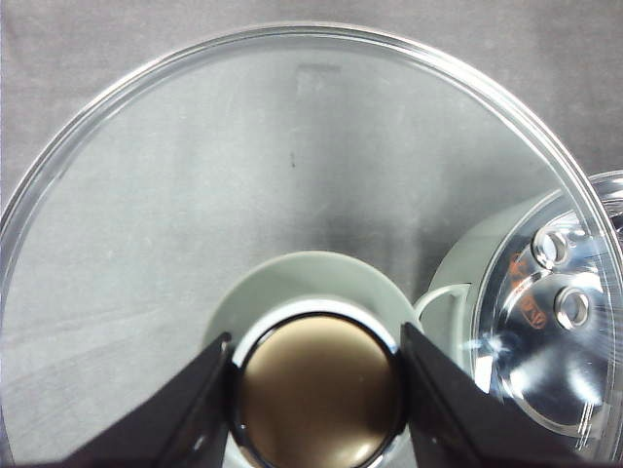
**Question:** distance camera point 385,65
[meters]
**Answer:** ~0.460 m

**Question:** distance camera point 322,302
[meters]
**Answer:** ~0.100 m

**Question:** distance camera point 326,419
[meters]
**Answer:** ~0.093 m

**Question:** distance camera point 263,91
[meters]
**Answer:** ~0.451 m

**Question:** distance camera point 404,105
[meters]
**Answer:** ~0.451 m

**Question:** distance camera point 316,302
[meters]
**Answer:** ~0.101 m

